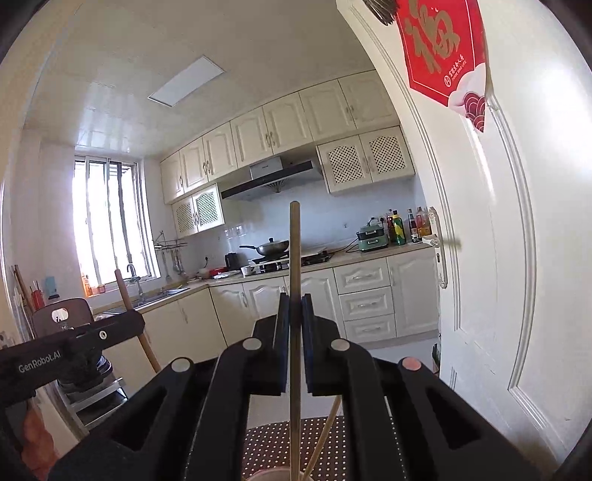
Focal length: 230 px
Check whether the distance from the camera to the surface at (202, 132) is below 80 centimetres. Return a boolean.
false

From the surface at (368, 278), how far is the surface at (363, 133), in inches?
approximately 45.9 inches

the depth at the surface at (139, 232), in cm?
approximately 205.6 centimetres

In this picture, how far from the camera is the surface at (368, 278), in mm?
approximately 1580 millimetres

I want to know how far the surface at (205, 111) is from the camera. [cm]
approximately 174.0 centimetres

